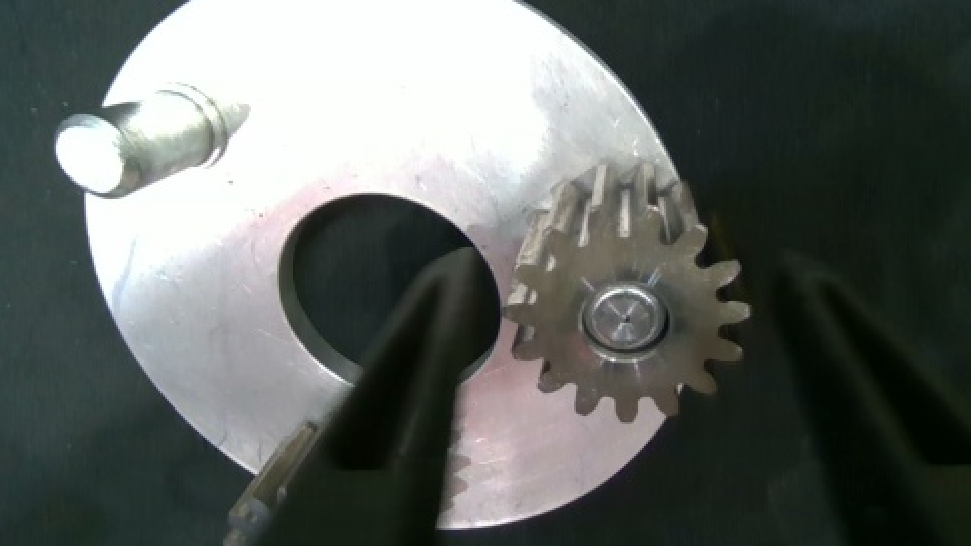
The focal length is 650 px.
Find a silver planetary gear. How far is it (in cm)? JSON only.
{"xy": [616, 308], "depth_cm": 10.6}
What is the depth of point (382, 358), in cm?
9.3
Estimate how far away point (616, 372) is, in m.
0.11
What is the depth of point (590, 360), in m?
0.11
